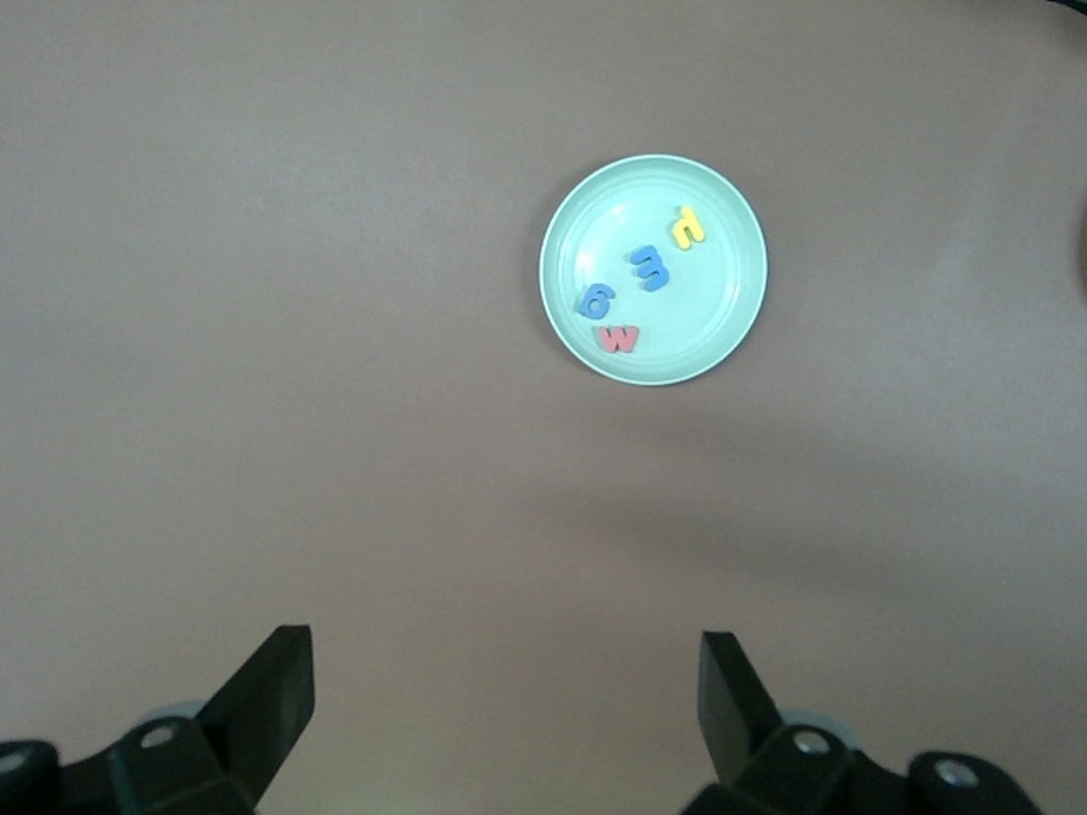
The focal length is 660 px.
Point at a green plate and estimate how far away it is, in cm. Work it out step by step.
Location: (588, 248)
Endpoints: (653, 155), (653, 386)
Size in the image = 386 - 155 = 231 px
Physical size ~ 20.1 cm
Distance from the camera = focal length * physical size / size in the image = 660 * 20.1 / 231 = 57.4 cm
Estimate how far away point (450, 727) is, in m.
0.681
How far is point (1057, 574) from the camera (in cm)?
64.7
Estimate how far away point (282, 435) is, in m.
0.633
